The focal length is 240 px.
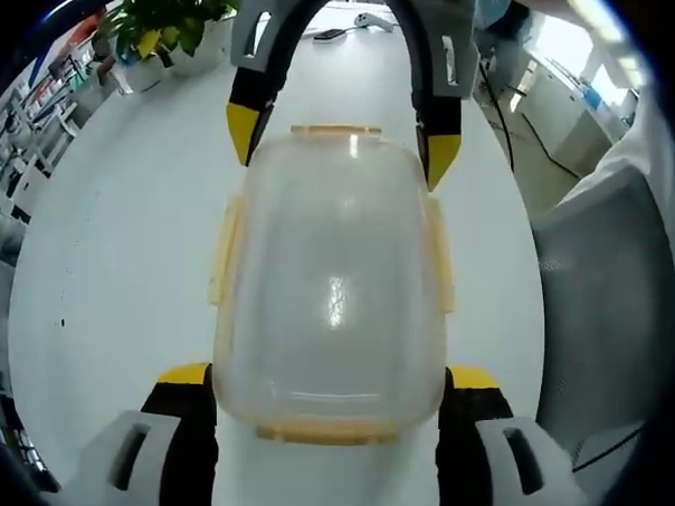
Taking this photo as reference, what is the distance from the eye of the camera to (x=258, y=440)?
0.422 ft

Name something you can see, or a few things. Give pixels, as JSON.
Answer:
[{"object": "clear container", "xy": [330, 295]}, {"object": "side latches", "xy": [225, 250]}, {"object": "bench", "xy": [112, 261]}]

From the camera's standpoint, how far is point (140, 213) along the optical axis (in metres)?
0.203

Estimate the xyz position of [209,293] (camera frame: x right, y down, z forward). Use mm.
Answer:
(-104, 32, 171)

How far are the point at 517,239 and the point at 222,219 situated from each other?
29.3 centimetres

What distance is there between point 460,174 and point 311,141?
0.564 feet

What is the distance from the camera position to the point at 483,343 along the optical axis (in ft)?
0.519

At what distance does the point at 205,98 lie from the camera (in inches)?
11.37

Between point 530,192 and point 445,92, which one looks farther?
point 530,192

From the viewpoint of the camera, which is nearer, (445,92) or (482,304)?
(445,92)

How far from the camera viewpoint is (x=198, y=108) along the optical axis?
27.7cm

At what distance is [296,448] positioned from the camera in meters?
0.128

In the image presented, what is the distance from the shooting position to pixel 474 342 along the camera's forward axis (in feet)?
0.521

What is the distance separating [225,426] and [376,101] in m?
0.391

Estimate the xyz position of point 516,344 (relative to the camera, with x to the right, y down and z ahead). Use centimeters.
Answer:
(16.2, 8.1, 15.6)

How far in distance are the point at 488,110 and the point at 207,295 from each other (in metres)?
2.567

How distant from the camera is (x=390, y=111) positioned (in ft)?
0.854

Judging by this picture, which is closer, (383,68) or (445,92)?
(445,92)
